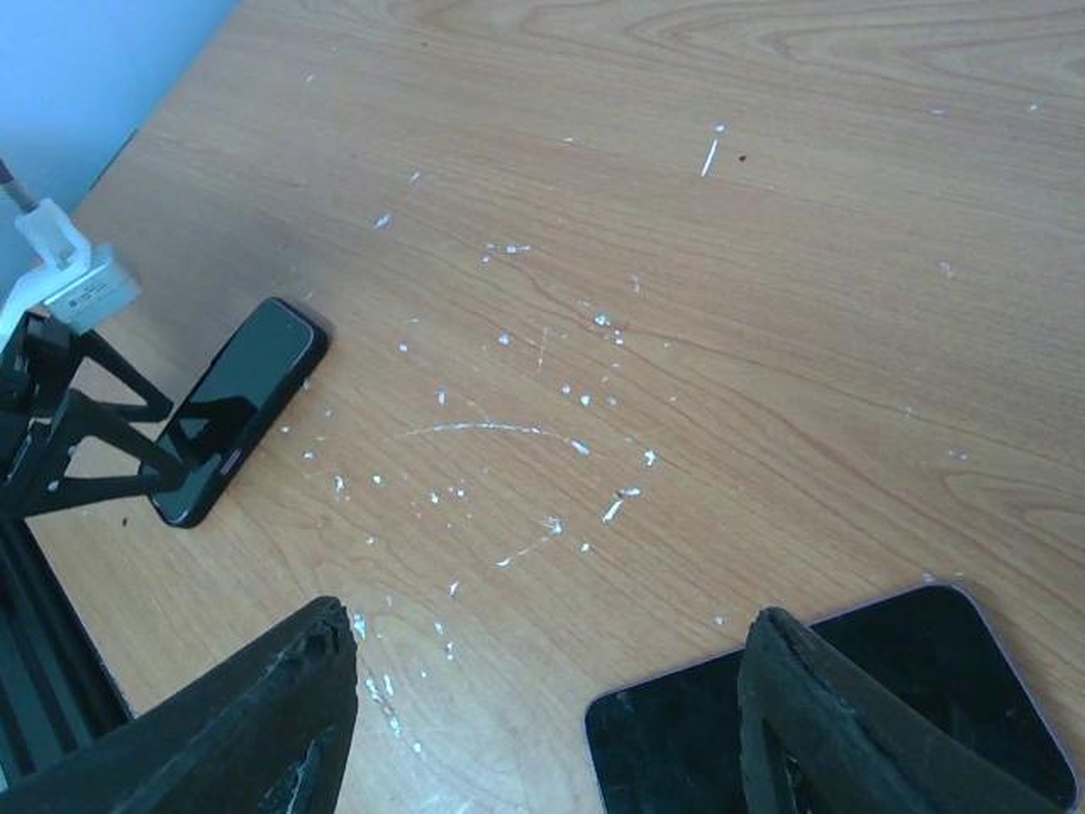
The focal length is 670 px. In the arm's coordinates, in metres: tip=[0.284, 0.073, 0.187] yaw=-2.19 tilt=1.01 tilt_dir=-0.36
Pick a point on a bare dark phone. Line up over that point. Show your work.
Bare dark phone: pixel (258, 372)
Spot straight below the gripper: (746, 698)
Gap right in the image ≈ -0.273 m
Gap up in the image ≈ 0.195 m
Image right, in the arm's axes = (cos(yaw), sin(yaw)) = (cos(-2.19), sin(-2.19)) = (-0.580, -0.814)
Image up, in the arm's axes = (-sin(yaw), cos(yaw)) = (0.814, -0.580)
Move = gap right · image right + gap up · image up = -0.273 · (-0.580, -0.814) + 0.195 · (0.814, -0.580) = (0.317, 0.109) m
Target = tip + move = (0.284, 0.073) + (0.317, 0.109) = (0.601, 0.182) m
Length of the move = √(0.317² + 0.109²) = 0.335 m
Lined up before moving (within 0.02 m)? 0.335 ≥ 0.02, so no
